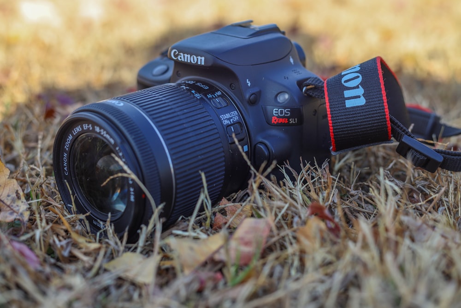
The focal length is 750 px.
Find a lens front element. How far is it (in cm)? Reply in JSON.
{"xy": [99, 177], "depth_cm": 36.3}
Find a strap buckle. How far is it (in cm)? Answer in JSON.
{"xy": [422, 150], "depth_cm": 36.8}
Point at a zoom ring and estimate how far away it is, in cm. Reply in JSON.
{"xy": [186, 142], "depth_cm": 34.9}
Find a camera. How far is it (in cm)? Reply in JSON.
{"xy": [191, 129], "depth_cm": 35.4}
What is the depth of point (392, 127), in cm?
37.7
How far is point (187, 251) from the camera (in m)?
0.32
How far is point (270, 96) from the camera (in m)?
0.38
